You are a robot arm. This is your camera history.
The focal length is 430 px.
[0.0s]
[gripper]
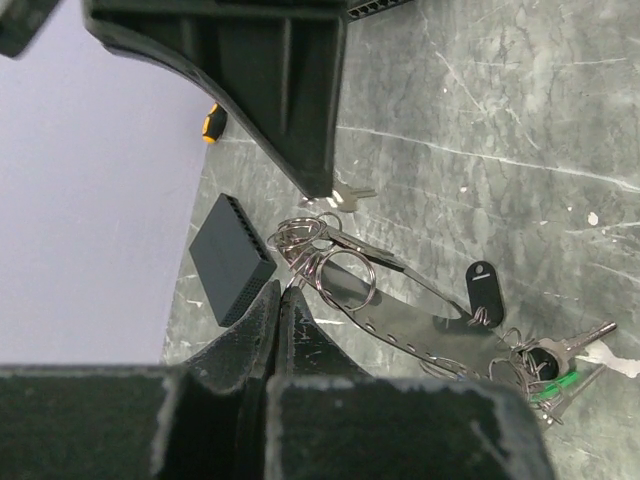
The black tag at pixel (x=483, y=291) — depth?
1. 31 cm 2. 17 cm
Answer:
1
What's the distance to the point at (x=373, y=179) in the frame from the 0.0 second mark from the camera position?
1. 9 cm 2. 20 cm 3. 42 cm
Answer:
3
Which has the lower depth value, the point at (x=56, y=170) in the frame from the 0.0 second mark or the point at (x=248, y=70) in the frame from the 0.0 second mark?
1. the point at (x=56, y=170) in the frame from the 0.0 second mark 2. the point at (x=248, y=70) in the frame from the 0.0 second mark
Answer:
2
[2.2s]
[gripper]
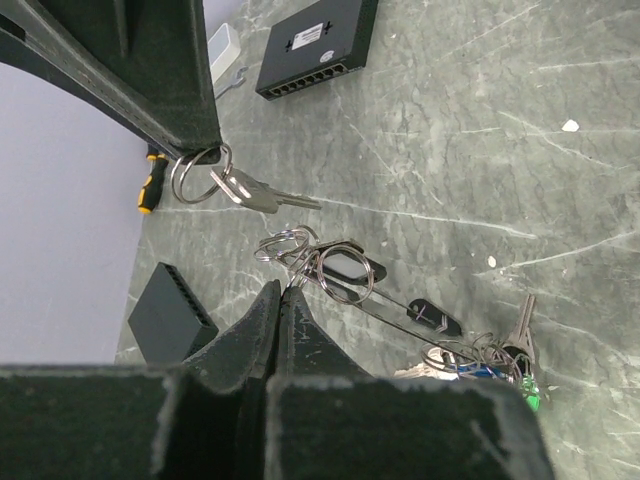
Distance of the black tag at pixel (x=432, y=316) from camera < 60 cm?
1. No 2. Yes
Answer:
2
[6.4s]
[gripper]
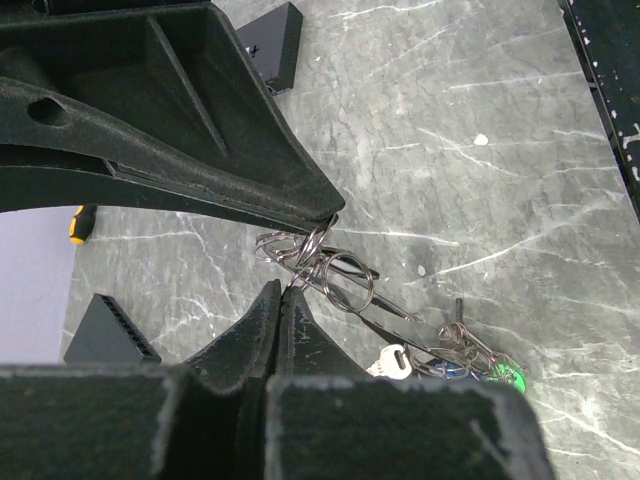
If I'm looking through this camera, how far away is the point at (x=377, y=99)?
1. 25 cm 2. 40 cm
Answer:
2
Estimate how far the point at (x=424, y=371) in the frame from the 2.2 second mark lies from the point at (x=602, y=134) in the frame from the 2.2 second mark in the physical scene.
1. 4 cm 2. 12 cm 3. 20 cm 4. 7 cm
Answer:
3
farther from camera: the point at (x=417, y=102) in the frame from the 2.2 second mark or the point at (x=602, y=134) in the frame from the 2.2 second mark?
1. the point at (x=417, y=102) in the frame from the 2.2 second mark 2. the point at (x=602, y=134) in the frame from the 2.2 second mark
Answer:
1
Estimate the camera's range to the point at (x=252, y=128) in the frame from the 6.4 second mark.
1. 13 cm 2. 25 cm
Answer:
1
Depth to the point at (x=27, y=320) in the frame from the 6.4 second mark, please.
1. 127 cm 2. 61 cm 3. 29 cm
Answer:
2
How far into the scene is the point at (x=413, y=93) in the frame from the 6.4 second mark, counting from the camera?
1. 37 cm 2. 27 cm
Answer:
1
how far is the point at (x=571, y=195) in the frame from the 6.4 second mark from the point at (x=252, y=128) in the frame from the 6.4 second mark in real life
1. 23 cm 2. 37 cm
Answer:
1
